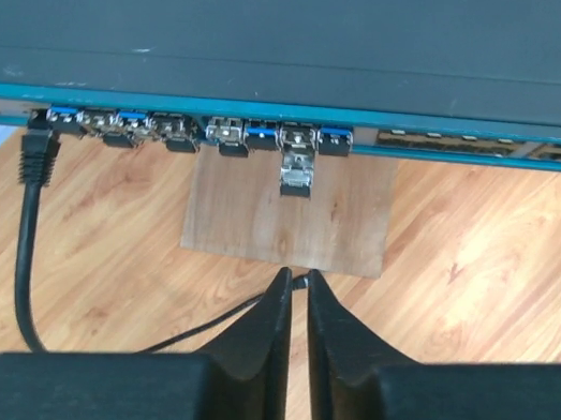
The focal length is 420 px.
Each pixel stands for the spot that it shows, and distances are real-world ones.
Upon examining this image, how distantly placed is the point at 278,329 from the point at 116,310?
43.5 centimetres

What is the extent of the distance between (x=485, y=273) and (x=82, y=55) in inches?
16.52

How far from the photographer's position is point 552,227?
1.424ft

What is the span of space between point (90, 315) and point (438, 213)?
0.406 metres

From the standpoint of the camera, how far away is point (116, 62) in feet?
0.545

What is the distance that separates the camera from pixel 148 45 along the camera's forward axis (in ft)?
0.545

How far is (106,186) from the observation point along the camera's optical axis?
0.504m

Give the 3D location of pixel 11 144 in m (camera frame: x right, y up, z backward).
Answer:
(-0.330, 0.081, -0.530)

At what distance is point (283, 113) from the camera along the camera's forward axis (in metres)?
0.156

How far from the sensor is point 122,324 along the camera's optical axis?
47.3 cm

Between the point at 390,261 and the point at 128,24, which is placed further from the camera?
the point at 390,261

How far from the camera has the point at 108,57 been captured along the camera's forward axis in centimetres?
16.7

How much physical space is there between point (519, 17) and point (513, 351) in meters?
0.377

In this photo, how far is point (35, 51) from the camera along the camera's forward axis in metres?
0.170

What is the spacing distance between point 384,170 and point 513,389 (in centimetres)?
43.9

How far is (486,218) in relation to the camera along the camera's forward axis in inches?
17.50

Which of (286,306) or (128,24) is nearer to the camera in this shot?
(286,306)

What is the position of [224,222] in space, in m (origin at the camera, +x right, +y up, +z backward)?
(-0.061, -0.014, -0.469)

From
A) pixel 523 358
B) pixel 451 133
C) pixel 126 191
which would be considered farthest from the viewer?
pixel 126 191

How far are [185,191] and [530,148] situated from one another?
391 mm

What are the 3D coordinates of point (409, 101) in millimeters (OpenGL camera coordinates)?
(47, 40, -151)

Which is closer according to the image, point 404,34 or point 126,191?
point 404,34

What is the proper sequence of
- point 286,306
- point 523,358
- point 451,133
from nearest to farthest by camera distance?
1. point 286,306
2. point 451,133
3. point 523,358
